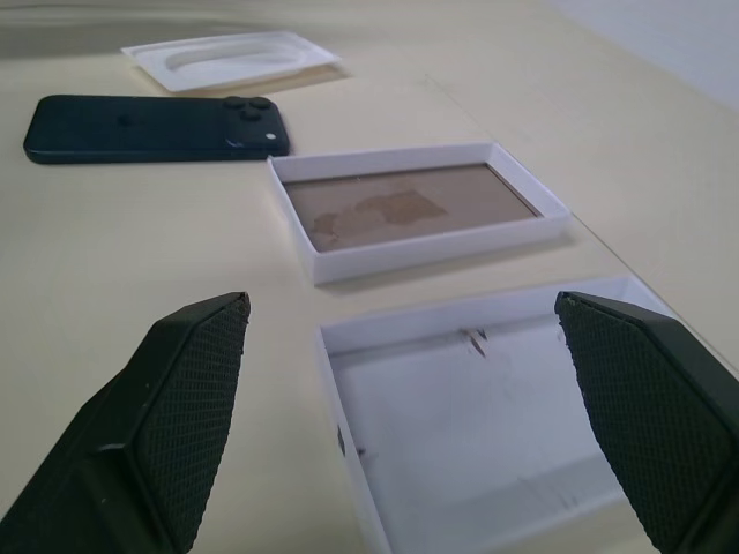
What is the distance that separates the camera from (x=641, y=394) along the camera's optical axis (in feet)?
0.24

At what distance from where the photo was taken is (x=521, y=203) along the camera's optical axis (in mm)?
297

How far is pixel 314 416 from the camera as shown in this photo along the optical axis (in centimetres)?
17.3

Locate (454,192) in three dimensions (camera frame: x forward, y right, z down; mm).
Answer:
(298, 59, -55)

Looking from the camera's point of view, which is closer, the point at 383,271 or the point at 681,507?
the point at 681,507

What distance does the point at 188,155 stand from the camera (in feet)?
0.94

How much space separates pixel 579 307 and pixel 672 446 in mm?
32

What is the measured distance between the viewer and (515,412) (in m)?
0.18

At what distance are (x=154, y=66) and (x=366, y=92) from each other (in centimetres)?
17.6

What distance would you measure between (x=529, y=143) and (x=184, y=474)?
0.36 m

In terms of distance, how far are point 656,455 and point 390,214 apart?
0.21 meters

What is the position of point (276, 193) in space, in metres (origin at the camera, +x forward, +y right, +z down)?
(0.272, -0.052, -0.050)

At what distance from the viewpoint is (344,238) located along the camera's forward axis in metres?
0.25

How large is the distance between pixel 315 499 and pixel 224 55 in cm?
39.1

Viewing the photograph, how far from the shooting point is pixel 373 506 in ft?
0.47

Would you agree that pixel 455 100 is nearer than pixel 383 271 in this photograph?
No

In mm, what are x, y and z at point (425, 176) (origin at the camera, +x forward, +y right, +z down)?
(307, 42, -68)

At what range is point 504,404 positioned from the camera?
0.18m

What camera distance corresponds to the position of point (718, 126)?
43.8 cm

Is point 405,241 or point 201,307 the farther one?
point 405,241

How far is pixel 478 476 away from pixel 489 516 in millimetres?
14

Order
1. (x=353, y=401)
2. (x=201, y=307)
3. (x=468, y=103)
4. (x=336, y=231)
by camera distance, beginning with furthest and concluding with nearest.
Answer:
1. (x=468, y=103)
2. (x=336, y=231)
3. (x=353, y=401)
4. (x=201, y=307)

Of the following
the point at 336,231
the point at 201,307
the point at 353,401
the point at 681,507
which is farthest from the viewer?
the point at 336,231
